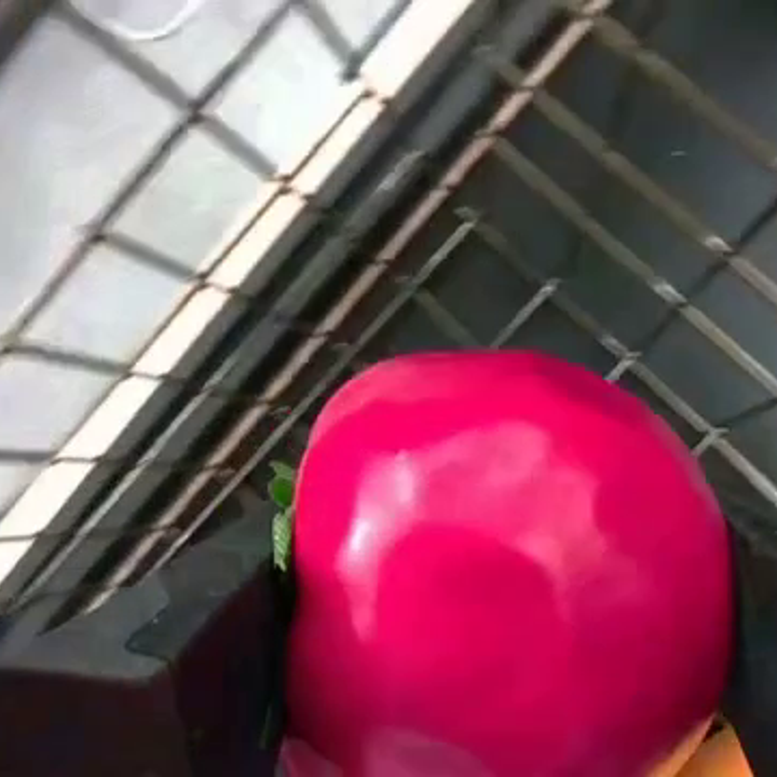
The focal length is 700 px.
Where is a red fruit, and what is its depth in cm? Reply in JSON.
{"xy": [512, 626], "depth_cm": 7.3}
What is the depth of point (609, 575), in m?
0.074
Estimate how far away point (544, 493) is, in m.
0.075
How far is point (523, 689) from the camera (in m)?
0.072
